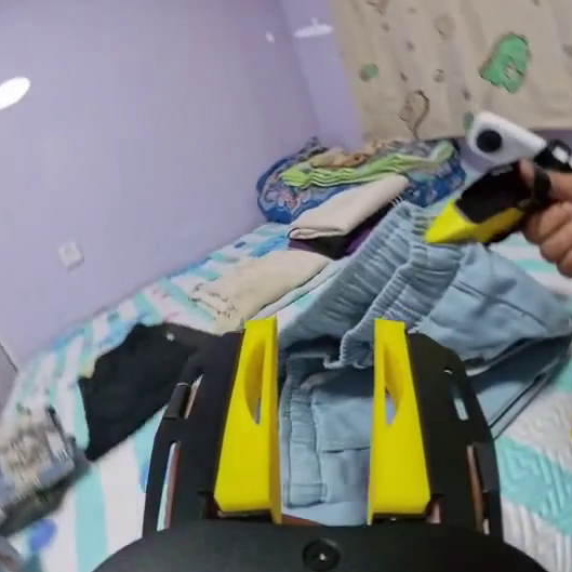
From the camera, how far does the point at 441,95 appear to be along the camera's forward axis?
4.240ft

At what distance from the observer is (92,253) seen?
1.558m

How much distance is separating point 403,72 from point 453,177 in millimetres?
671

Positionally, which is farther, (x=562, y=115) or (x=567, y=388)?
(x=562, y=115)

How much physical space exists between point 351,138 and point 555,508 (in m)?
2.276

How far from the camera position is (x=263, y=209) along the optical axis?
6.516 feet

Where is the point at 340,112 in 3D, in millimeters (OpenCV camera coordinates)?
(356, -1268, 2016)

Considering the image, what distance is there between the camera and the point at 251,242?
5.716ft

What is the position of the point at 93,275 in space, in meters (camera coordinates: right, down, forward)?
(-1.104, -0.085, 1.574)

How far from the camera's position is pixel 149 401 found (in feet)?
1.974

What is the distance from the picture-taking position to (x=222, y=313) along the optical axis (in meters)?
0.877

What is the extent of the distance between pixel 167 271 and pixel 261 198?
761 mm

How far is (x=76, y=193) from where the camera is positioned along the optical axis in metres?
1.466

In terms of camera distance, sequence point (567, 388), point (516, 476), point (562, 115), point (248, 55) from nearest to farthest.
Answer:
point (516, 476) < point (567, 388) < point (562, 115) < point (248, 55)

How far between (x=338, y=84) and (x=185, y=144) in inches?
43.97

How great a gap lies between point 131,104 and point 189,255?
1.013 meters

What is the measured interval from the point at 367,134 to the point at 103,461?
6.792ft

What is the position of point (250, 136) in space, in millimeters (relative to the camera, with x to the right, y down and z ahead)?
(-266, -1031, 1993)

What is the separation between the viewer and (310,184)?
1.712 metres

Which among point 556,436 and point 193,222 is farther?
point 193,222

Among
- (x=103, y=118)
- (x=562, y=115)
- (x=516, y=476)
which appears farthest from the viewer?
(x=103, y=118)

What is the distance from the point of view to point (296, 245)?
1.230 m

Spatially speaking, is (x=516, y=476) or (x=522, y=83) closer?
(x=516, y=476)
